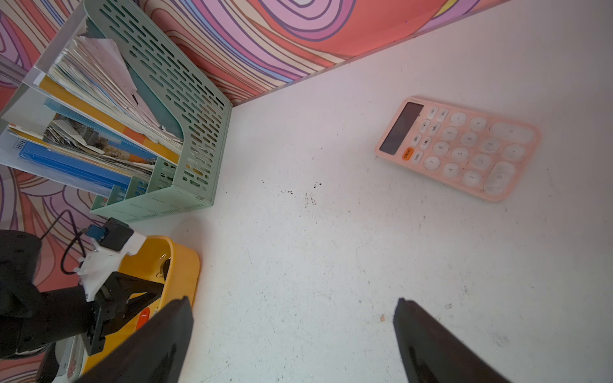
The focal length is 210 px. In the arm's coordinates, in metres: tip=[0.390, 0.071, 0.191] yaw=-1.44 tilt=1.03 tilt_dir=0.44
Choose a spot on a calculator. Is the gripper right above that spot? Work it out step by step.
Calculator: at (469, 148)
Going straight down, the gripper lands at: (372, 313)
Offset right in the image ≈ 0.132 m
Offset up in the image ≈ 0.152 m
Image right, in the arm's axes = (cos(yaw), sin(yaw)) = (cos(-1.44), sin(-1.44)) = (0.130, -0.991)
Image up, in the arm's axes = (-sin(yaw), cos(yaw)) = (0.991, 0.130)
Move = offset right * image right + offset up * image up = 0.132 * (0.130, -0.991) + 0.152 * (0.991, 0.130) = (0.168, -0.111) m
Goal = tip + move = (0.390, 0.071) + (0.168, -0.111) = (0.558, -0.040) m
Distance to move = sqrt(0.168^2 + (-0.111)^2) = 0.201 m
Lined up (within 0.02 m)? 0.201 >= 0.02, so no
